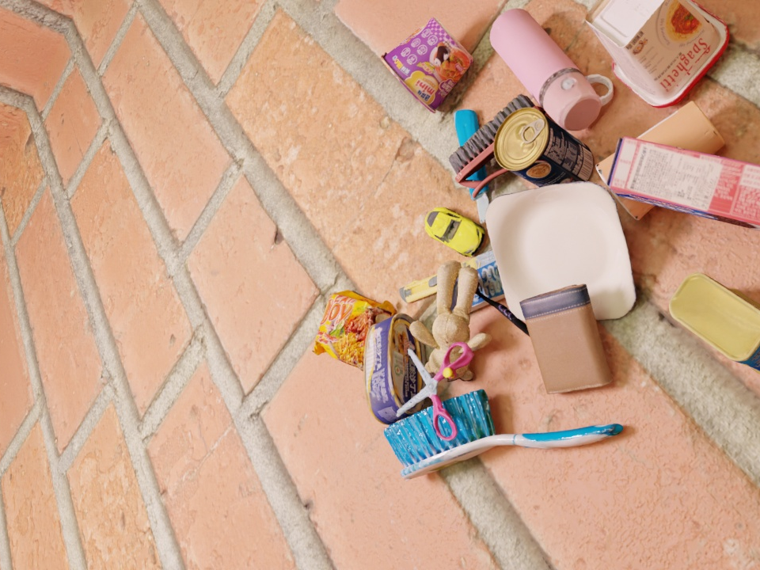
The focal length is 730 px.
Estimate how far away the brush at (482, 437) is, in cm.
86.5
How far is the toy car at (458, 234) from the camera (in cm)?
99.3
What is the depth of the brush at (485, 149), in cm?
94.7
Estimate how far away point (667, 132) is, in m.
0.751
